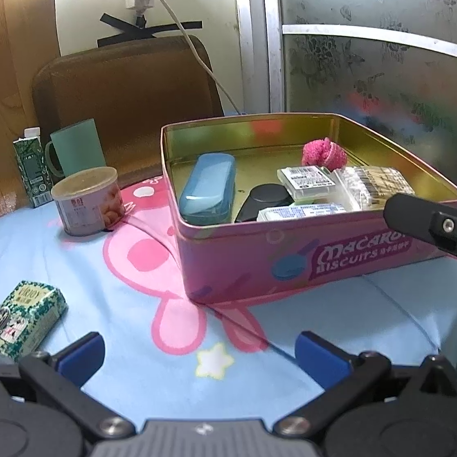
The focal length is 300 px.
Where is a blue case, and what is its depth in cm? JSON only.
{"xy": [209, 191], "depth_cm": 30.6}
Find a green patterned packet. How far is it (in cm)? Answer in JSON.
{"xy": [23, 320], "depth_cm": 20.3}
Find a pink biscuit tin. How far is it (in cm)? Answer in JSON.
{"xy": [262, 261], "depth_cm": 21.7}
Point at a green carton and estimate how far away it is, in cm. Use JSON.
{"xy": [33, 173], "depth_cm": 42.3}
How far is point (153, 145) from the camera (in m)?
0.555
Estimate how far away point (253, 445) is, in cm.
5.5
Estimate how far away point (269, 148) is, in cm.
46.9
